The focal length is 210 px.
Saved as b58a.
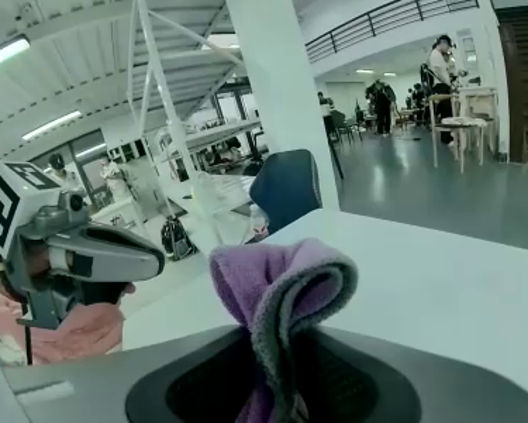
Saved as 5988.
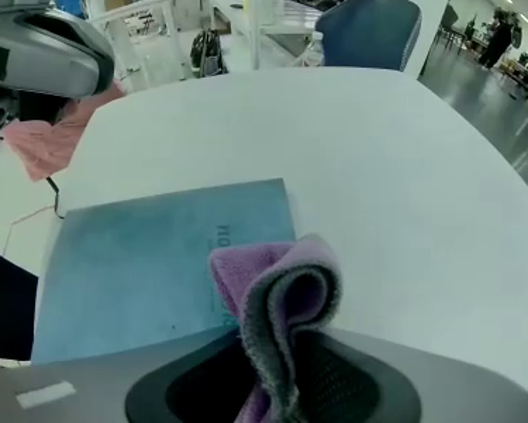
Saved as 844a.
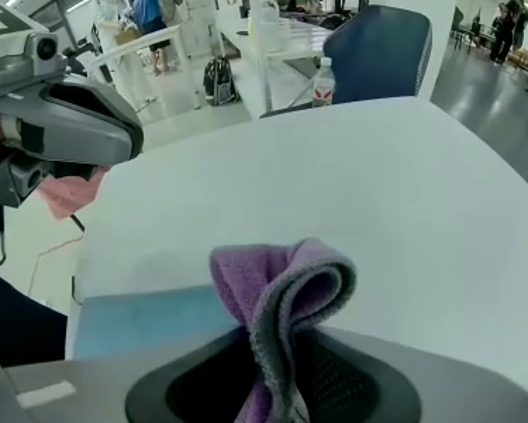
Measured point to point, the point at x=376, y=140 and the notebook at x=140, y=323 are 35 centimetres apart.
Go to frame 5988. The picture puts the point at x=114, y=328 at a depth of 11 centimetres.
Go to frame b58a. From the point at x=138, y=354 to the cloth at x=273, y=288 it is 6 centimetres.
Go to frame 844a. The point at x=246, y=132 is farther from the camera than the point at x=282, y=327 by 22 centimetres.
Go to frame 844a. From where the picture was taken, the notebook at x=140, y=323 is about 15 centimetres away.
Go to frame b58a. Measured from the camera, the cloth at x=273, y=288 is 9 centimetres away.
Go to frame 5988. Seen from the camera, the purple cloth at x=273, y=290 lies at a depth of 9 centimetres.
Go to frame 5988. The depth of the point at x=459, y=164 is 21 centimetres.
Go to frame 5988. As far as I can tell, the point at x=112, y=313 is 12 centimetres from the camera.
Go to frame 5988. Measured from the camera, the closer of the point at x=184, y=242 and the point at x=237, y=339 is the point at x=237, y=339.
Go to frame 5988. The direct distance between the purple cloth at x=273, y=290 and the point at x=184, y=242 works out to 9 centimetres.
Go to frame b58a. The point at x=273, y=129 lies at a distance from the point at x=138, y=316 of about 93 centimetres.
